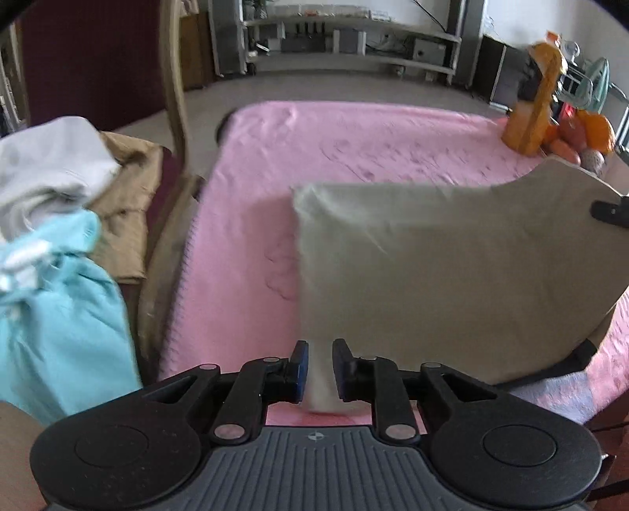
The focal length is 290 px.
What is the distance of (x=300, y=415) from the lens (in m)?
0.200

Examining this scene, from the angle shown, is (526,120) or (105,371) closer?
(105,371)

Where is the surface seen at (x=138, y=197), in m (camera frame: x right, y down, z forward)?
(-0.190, -0.086, 0.261)

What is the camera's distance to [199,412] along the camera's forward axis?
7.0 centimetres

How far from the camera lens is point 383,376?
3.45 inches

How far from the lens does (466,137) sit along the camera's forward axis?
48.5 centimetres

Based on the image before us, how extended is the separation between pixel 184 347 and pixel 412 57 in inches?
98.36

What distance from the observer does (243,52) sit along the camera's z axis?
1.649 meters

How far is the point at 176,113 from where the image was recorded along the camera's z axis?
0.358 meters

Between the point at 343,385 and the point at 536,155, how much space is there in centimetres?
67.9

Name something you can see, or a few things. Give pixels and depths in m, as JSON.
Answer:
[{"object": "pink-covered desk", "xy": [354, 138], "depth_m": 0.447}, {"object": "beige garment", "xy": [433, 275], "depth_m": 0.265}]

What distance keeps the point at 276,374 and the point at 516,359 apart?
0.758ft

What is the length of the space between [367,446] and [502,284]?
0.898 ft

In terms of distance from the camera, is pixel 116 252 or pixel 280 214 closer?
pixel 116 252

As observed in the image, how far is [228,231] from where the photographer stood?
1.026 feet

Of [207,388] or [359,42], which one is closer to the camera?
[207,388]

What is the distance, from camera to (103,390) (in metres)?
0.176

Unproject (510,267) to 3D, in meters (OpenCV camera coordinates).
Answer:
(0.212, -0.012, 0.271)
